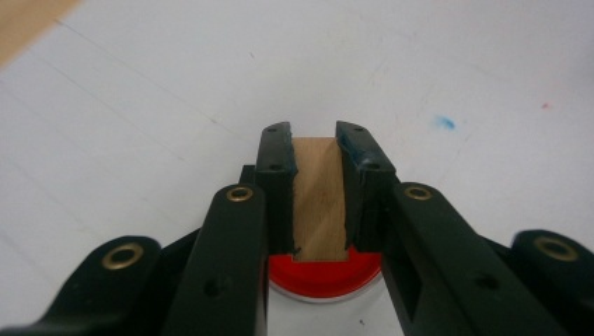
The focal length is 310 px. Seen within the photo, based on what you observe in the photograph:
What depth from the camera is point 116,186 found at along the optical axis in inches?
6.89

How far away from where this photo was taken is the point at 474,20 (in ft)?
0.67

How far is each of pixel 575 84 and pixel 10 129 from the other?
35.1 cm

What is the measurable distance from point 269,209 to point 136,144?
138mm

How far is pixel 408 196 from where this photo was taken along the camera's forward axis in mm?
77

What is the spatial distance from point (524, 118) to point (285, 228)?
0.17 m

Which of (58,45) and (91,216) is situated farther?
(58,45)

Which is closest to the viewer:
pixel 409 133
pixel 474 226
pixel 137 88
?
pixel 474 226

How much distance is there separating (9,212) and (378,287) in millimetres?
209

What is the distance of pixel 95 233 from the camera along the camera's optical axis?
166mm

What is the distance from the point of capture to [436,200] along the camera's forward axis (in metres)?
0.07

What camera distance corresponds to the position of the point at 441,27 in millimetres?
202

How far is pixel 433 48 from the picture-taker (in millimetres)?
196

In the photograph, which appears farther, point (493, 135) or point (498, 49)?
point (498, 49)

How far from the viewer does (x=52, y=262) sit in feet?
0.53

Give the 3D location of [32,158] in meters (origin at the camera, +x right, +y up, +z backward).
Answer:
(-0.162, 0.006, -0.185)

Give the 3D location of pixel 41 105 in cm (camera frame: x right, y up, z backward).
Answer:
(-16.8, 4.1, -19.8)
